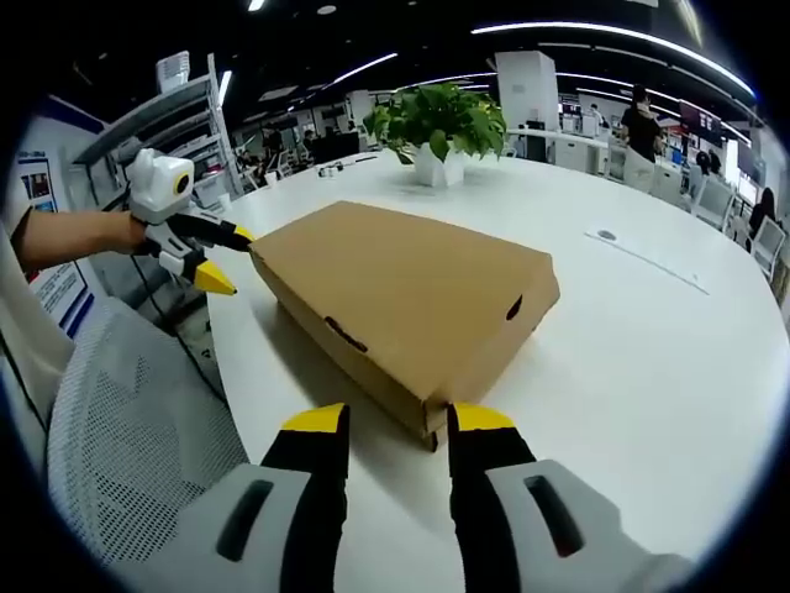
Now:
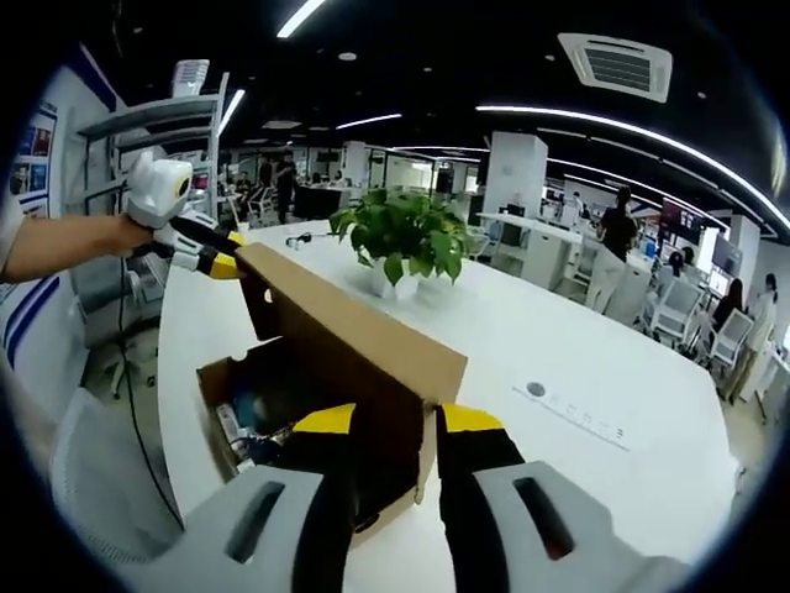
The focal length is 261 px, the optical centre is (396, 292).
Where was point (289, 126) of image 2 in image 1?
[286, 93]
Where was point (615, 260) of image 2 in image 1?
[644, 161]
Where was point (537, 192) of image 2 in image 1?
[553, 106]
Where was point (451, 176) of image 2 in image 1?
hidden
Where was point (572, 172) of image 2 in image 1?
[584, 85]
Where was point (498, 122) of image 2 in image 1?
[497, 43]
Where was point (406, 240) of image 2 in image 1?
[445, 121]
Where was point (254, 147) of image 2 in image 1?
[256, 123]
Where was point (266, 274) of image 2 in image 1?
moved
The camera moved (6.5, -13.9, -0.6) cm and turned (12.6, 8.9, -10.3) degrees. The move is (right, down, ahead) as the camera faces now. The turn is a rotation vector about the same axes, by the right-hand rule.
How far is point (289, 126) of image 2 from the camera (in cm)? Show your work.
Same point in image 1: (286, 93)
Lens distortion: too large to triangulate
Depth ≈ 504.7 cm
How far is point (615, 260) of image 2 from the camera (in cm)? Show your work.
Same point in image 1: (644, 161)
Lens distortion: too large to triangulate
Depth ≈ 180.2 cm
